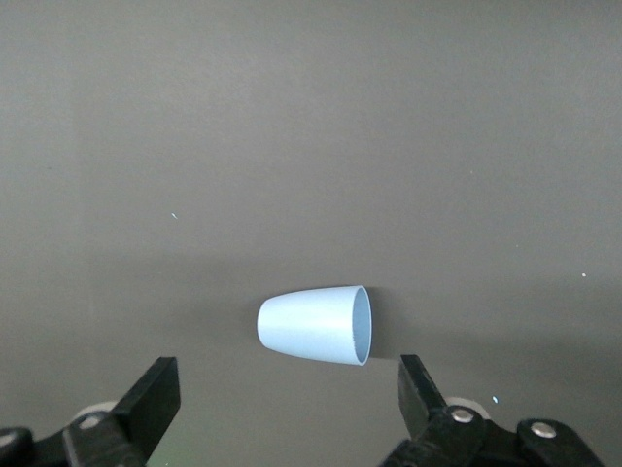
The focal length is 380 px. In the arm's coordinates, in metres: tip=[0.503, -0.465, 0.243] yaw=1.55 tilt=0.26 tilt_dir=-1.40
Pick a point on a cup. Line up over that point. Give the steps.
Cup: pixel (323, 325)
Where the gripper would land: (364, 263)
Offset right in the picture: about -0.030 m
Offset up in the picture: about -0.047 m
Picture right, in the arm's axes = (cos(yaw), sin(yaw)) = (cos(1.55), sin(1.55)) = (0.021, 1.000)
Picture up, in the arm's axes = (-sin(yaw), cos(yaw)) = (-1.000, 0.021)
Move = offset right * picture right + offset up * picture up = -0.030 * (0.021, 1.000) + (-0.047) * (-1.000, 0.021) = (0.046, -0.031) m
Goal = tip + move = (0.503, -0.465) + (0.046, -0.031) = (0.549, -0.496) m
Length of the move = sqrt(0.046^2 + (-0.031)^2) = 0.055 m
Lined up already (within 0.02 m)? 0.055 >= 0.02, so no
